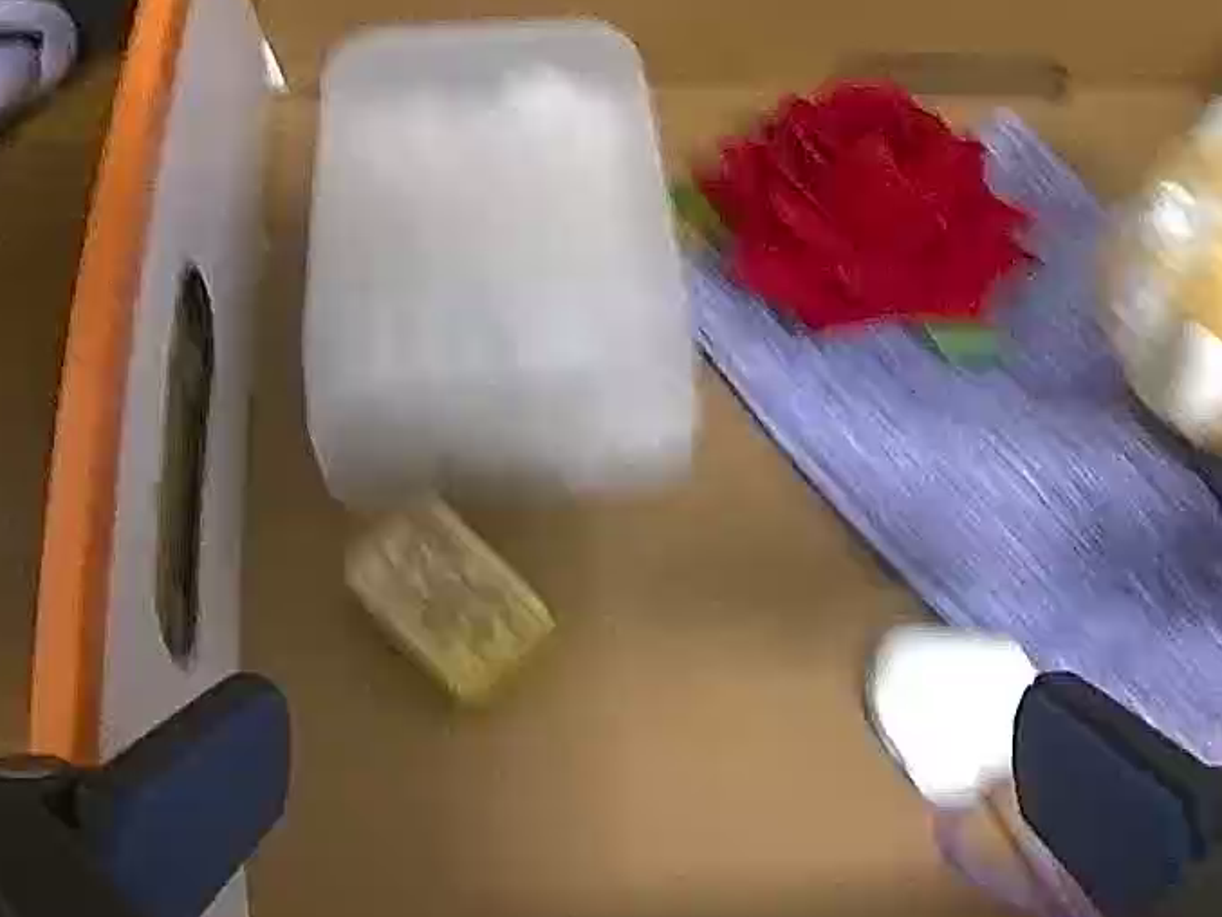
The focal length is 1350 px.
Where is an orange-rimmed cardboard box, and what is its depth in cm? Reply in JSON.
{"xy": [118, 275], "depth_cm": 17.9}
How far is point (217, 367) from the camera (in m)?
0.215
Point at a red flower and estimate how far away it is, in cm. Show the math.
Pixel: (872, 203)
Edges: (778, 101), (936, 328)
Apparent size = √((936 - 778)² + (328 - 101)²) = 277 px
True size ≈ 5.2 cm
Depth = focal length × true size / apparent size = 1350 × 5.2 / 277 = 25.3 cm
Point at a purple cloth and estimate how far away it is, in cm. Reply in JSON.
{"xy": [1062, 491], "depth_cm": 23.1}
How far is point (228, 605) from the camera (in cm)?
21.0
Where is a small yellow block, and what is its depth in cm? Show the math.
Pixel: (452, 600)
Edges: (370, 524), (518, 672)
Apparent size = √((518 - 370)² + (672 - 524)²) = 209 px
True size ≈ 3.6 cm
Depth = focal length × true size / apparent size = 1350 × 3.6 / 209 = 23.3 cm
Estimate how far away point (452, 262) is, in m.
0.220
